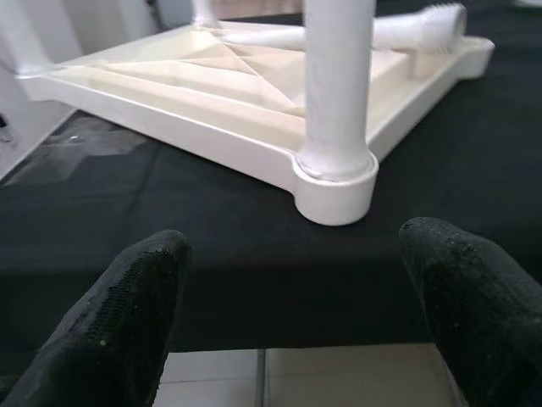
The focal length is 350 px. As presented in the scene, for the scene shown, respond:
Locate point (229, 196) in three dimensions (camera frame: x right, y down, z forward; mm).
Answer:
(-34, -4, 260)

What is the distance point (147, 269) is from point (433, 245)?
0.068 m

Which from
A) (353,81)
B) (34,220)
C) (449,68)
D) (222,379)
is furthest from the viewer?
(222,379)

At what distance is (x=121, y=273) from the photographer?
73 millimetres

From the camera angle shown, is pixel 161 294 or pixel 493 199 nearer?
pixel 161 294

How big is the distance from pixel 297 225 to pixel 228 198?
60 mm

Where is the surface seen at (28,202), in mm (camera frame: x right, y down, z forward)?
(-198, 0, 278)

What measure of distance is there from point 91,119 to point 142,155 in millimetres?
125

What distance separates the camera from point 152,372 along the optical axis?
0.071 m

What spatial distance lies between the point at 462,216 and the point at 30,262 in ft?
0.935

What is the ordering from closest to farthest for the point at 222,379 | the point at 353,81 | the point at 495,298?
the point at 495,298 → the point at 353,81 → the point at 222,379

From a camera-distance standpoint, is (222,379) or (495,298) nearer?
(495,298)

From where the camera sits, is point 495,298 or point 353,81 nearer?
point 495,298

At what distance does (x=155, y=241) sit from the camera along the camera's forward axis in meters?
0.088

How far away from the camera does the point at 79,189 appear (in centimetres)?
28.5

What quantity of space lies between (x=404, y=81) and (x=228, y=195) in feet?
0.712

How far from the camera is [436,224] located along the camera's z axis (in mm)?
91

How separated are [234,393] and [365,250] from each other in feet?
2.381

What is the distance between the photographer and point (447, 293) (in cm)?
7.6

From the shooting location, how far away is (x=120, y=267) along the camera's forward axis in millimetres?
75

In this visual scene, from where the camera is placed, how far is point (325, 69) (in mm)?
176

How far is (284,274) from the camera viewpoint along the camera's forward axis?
0.222m

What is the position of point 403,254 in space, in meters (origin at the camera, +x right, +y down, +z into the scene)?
(0.038, 0.015, 0.101)
